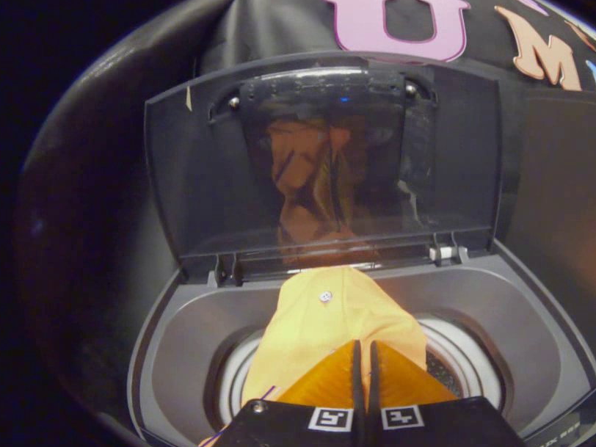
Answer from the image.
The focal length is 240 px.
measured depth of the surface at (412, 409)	49 mm
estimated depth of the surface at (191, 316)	223 mm
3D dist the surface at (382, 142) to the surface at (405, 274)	147 mm
